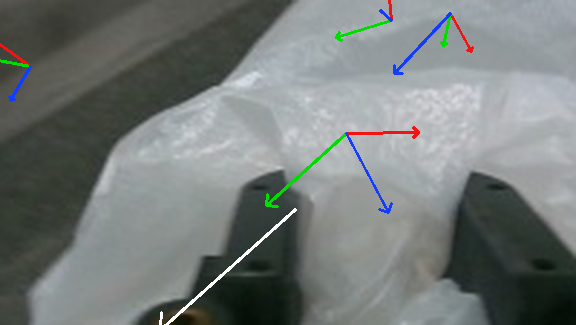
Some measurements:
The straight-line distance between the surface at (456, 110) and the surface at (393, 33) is 3.4 centimeters.
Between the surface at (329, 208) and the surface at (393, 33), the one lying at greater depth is the surface at (393, 33).
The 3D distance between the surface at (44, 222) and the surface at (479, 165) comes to 130.7 centimeters.
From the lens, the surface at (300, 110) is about 12.8 centimeters away.
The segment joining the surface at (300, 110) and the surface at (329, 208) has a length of 2.6 centimeters.
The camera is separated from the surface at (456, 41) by 15.0 centimeters.
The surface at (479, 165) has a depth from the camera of 12.0 centimeters.
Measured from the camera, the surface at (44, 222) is 130.6 centimeters away.
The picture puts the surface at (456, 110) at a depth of 12.8 centimeters.
